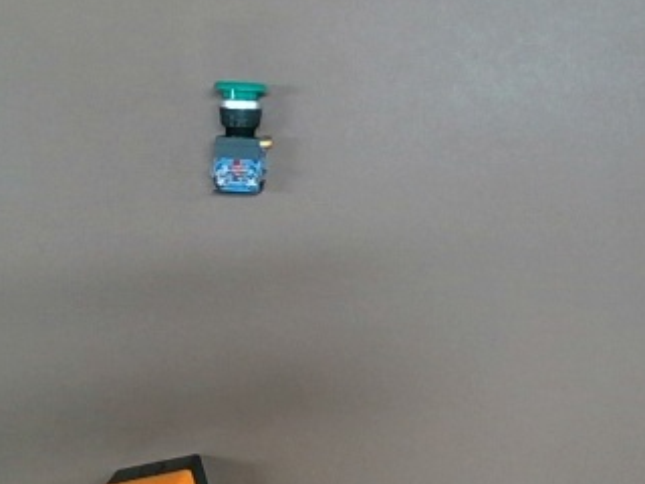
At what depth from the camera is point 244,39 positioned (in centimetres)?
57.7

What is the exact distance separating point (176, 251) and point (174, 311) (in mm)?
47

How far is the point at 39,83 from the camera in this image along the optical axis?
0.59 meters

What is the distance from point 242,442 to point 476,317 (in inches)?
8.28

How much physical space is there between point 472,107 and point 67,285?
1.097 ft

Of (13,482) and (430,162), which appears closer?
(430,162)

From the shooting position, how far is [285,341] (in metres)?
0.60

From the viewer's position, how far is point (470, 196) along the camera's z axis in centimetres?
57.8

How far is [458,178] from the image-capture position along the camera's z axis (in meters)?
0.58

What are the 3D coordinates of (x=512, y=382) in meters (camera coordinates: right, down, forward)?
(0.149, 0.110, 0.595)

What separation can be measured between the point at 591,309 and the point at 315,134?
24.7 centimetres

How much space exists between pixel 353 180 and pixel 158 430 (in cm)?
25.2

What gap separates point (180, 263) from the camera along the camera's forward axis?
604 millimetres

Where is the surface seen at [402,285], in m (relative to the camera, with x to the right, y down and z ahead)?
(0.061, 0.034, 0.592)

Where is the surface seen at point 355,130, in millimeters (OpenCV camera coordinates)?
(25, -81, 579)

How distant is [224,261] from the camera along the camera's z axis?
0.60 m

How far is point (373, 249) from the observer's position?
59.0 centimetres

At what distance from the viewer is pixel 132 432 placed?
0.62 metres

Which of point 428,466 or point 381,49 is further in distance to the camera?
point 428,466

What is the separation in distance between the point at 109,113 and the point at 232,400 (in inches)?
9.26
